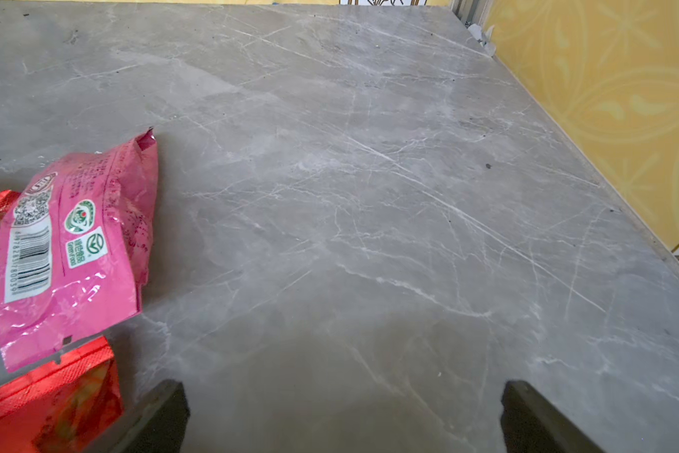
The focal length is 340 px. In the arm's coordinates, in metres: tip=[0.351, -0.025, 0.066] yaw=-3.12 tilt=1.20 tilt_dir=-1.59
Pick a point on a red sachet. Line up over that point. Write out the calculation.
Red sachet: at (22, 430)
Spot straight below the gripper: (325, 440)
Error right in the image: about -0.105 m
Error up in the image: about -0.003 m
Image right, in the arm's axes = (cos(yaw), sin(yaw)) = (cos(-3.12), sin(-3.12)) = (-1.000, -0.022)
Image up, in the arm's axes = (-sin(yaw), cos(yaw)) = (0.022, -1.000)
Move = error right * image right + error up * image up = -0.105 * (-1.000, -0.022) + (-0.003) * (0.022, -1.000) = (0.105, 0.005) m
Goal = tip + move = (0.351, -0.025) + (0.105, 0.005) = (0.456, -0.020) m
Distance to move = sqrt(0.105^2 + 0.005^2) = 0.105 m
Lined up to begin with (within 0.02 m)? 0.105 >= 0.02, so no
